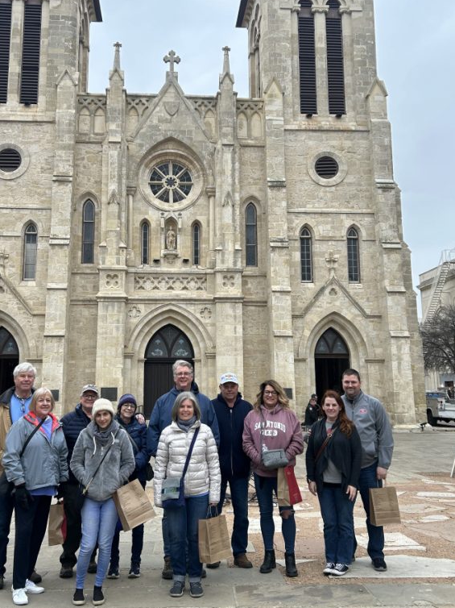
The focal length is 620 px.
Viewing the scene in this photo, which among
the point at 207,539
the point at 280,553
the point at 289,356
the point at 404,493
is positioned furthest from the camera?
the point at 289,356

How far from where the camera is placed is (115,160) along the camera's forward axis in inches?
1038

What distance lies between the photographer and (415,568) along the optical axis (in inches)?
256

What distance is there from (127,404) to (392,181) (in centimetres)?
2394

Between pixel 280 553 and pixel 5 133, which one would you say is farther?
pixel 5 133

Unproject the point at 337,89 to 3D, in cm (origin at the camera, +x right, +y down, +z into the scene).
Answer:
(530, -1035, 2979)

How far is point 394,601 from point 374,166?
25.0m

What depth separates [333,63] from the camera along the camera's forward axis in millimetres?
30052

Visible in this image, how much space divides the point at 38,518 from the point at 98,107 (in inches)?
971

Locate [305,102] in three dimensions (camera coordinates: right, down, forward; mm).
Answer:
(3742, -9637, 29479)

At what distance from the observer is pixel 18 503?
5.70m

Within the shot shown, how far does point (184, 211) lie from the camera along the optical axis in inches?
1089

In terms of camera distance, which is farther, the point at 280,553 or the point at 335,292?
the point at 335,292

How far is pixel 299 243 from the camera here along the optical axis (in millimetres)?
27920

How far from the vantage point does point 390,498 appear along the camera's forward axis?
6.42 m

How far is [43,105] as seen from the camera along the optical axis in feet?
90.8

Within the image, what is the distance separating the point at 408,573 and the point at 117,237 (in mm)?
21338

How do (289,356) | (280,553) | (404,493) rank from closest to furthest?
(280,553)
(404,493)
(289,356)

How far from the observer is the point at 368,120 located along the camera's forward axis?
1143 inches

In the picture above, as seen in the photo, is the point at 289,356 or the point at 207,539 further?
the point at 289,356

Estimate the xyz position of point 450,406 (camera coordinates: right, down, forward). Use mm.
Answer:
(11046, 5069, 31391)

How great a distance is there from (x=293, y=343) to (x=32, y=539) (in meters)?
21.2

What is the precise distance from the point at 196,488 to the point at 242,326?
68.4 ft
